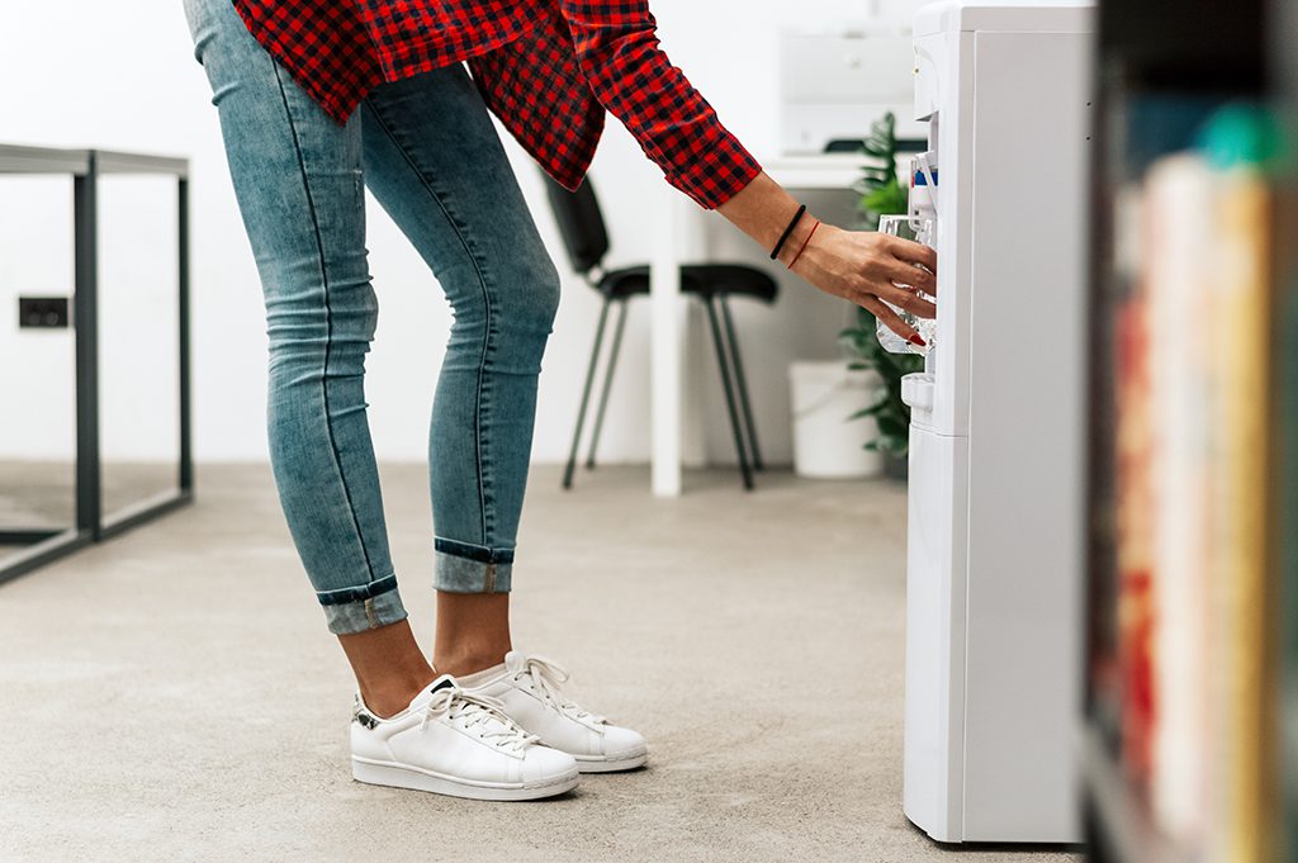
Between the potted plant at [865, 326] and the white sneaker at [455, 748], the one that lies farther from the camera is the potted plant.
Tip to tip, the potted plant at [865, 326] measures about 2.3 feet.
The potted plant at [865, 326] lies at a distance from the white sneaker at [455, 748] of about 7.7 feet.
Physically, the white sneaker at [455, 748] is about 0.9 feet in length.
